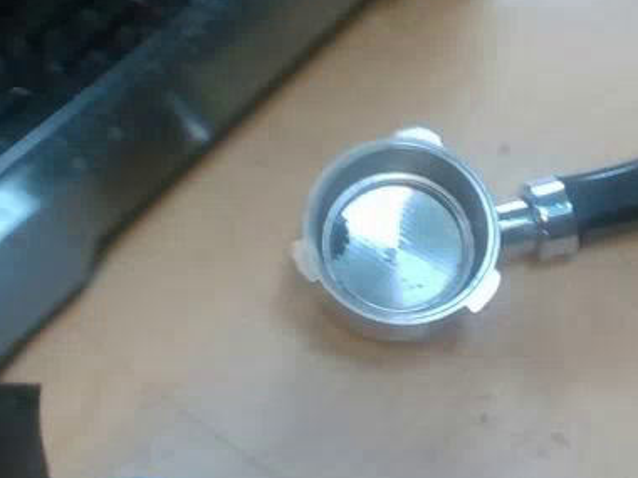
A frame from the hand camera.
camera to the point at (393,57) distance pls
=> I'd say 39.2 cm.
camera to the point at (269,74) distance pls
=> I'd say 35.7 cm.
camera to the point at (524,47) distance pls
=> I'd say 39.6 cm.
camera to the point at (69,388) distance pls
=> I'd say 32.2 cm.
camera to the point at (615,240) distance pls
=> I'd say 35.3 cm.
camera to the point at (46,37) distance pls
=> I'd say 31.7 cm.
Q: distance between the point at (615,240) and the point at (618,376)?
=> ~5.1 cm
